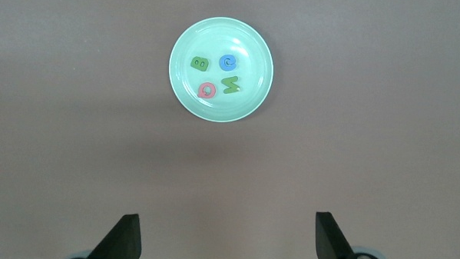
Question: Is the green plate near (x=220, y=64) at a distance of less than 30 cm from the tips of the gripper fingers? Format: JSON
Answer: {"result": false}

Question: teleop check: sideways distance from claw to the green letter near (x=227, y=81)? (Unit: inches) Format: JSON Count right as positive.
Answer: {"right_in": -0.9}

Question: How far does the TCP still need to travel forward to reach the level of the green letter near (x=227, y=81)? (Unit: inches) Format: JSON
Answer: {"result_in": 17.1}

